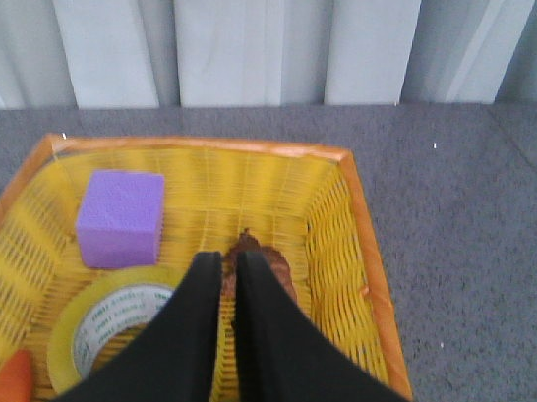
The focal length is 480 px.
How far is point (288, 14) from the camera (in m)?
0.550
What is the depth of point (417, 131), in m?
0.569
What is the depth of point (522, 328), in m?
0.381
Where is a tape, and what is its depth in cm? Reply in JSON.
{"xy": [125, 299], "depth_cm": 33.8}
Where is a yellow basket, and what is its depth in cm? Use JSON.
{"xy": [297, 196], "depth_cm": 45.0}
